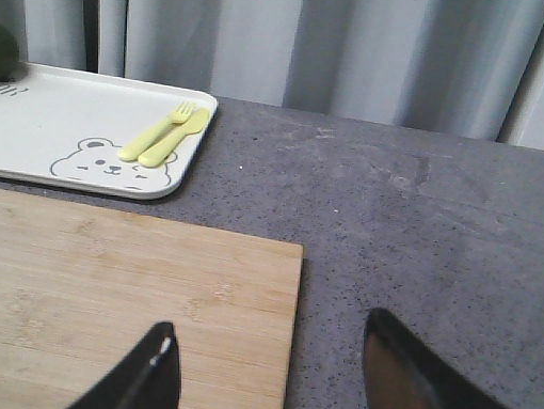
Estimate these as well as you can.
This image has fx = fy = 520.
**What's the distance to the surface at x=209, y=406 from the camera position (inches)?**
11.5

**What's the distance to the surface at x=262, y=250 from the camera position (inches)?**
16.5

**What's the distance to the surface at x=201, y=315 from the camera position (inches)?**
13.8

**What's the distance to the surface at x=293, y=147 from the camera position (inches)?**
24.7

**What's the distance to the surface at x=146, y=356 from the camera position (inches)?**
3.7

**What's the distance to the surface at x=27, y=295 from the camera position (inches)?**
13.6

